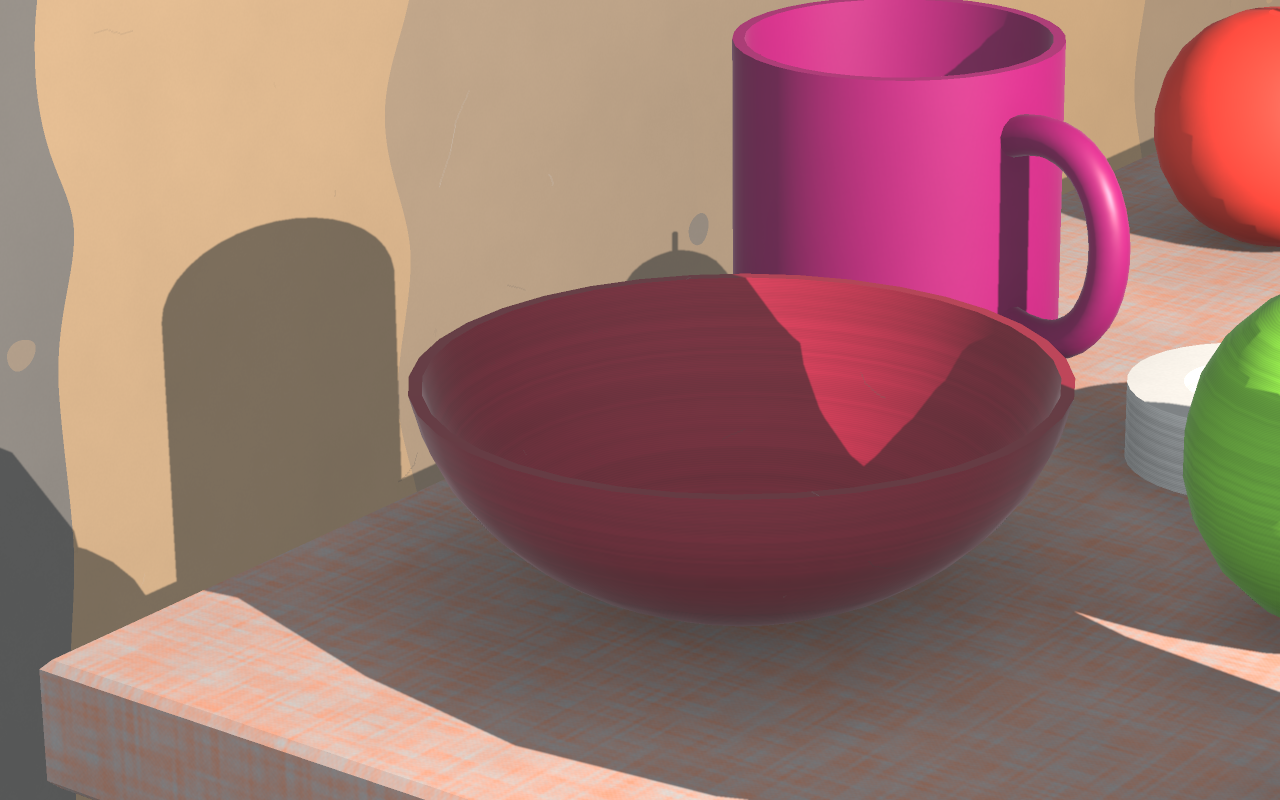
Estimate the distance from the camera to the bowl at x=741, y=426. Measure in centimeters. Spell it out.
eighty-eight centimetres
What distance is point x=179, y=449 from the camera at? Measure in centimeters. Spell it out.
one hundred seventeen centimetres
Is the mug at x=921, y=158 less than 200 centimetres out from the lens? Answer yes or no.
yes
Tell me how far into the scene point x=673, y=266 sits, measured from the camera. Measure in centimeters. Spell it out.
one hundred thirty-six centimetres
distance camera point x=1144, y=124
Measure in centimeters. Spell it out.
one hundred sixty-three centimetres
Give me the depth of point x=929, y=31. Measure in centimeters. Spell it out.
ninety-seven centimetres
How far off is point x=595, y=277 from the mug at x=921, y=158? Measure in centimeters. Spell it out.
forty-three centimetres
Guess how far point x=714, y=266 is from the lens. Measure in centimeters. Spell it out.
one hundred thirty-eight centimetres
